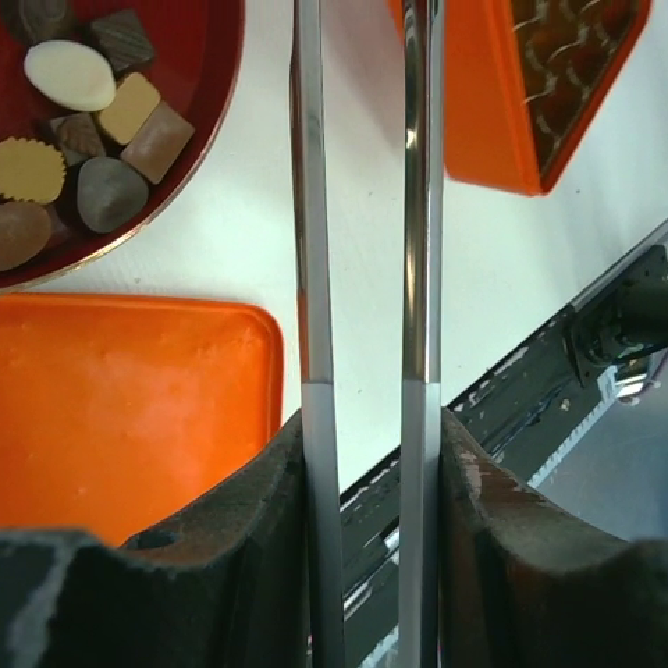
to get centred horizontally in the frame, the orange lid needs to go right.
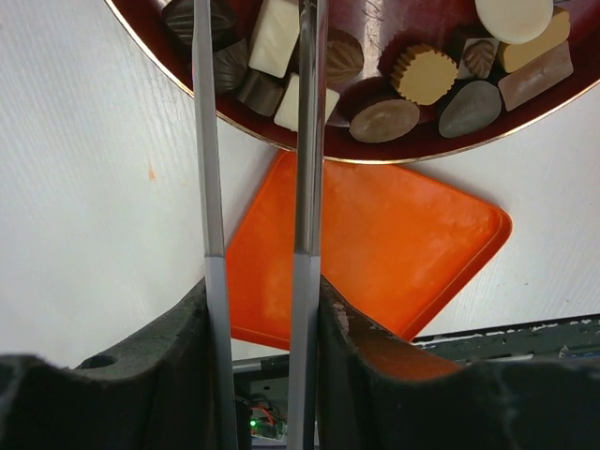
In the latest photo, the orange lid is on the right.
